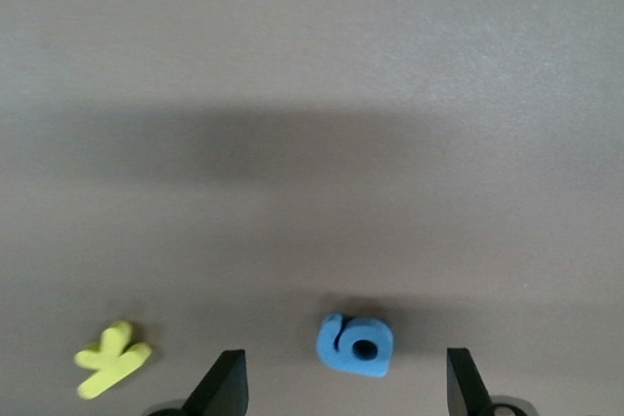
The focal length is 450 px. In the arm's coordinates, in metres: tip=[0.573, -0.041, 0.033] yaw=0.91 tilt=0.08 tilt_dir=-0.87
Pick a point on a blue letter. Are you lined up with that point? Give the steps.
Blue letter: pixel (354, 345)
Going straight down, the gripper lands at: (350, 329)
Gap right in the picture ≈ 0.002 m
Gap up in the picture ≈ -0.009 m
Picture right, in the arm's axes = (cos(yaw), sin(yaw)) = (cos(0.91), sin(0.91)) = (0.614, 0.790)
Picture up, in the arm's axes = (-sin(yaw), cos(yaw)) = (-0.790, 0.614)
Move = gap right × picture right + gap up × picture up = 0.002 × (0.614, 0.790) + (-0.009) × (-0.790, 0.614) = (0.008, -0.004) m
New position = tip + move = (0.573, -0.041) + (0.008, -0.004) = (0.581, -0.045) m
Length of the move = √(0.008² + (-0.004)²) = 0.009 m
Lined up (within 0.02 m)? 0.009 < 0.02, so yes
